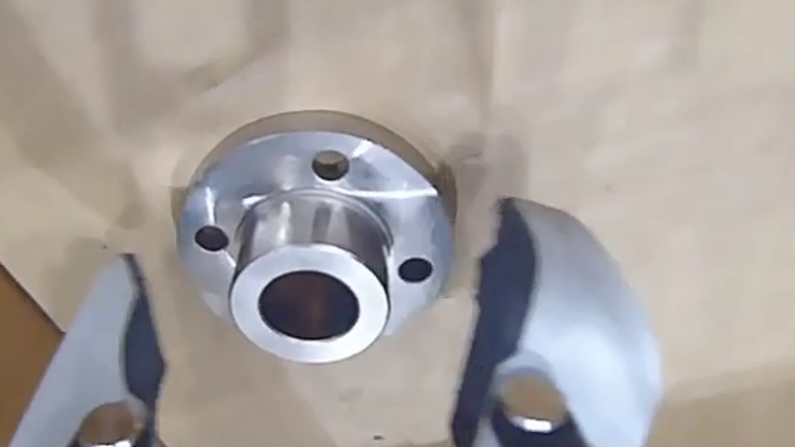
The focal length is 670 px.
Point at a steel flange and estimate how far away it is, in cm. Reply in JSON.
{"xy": [304, 225], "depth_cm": 12.0}
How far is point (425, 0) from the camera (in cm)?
10.6
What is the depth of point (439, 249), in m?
0.129
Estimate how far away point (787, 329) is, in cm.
14.6
